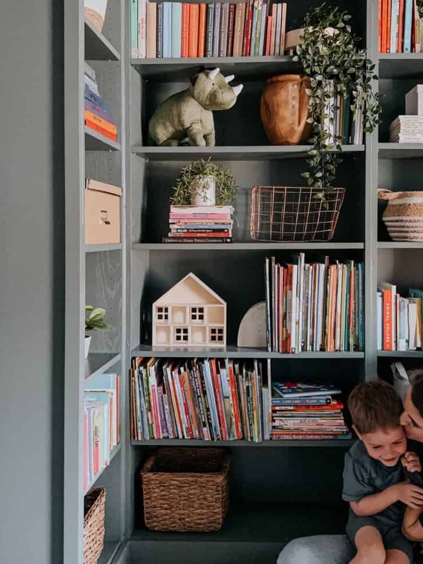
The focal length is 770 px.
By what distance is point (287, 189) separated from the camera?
2710 mm

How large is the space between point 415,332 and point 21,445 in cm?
135

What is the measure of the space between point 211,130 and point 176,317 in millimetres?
671

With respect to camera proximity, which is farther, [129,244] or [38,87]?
[129,244]

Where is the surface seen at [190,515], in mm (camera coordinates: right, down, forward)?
(-70, 794, 2616)

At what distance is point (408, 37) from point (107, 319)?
1380 millimetres

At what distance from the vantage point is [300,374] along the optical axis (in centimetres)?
293

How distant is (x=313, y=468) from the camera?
2.92m

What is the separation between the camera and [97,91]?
2412 mm

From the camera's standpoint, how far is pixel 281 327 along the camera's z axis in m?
2.59

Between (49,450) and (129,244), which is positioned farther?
(129,244)

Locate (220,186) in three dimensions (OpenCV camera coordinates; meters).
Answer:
(0.03, -0.34, 2.75)

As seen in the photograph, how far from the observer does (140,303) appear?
2.81 meters

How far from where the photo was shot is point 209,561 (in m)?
2.56

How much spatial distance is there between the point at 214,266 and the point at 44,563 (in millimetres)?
1284

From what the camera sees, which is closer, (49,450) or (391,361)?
(49,450)

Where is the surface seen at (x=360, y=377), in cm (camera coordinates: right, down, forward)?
(51, 33, 263)

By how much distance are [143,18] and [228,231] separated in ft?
2.58

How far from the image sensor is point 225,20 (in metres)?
2.64

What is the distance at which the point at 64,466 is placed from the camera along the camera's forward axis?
79.1 inches

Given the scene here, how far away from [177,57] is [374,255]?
958mm
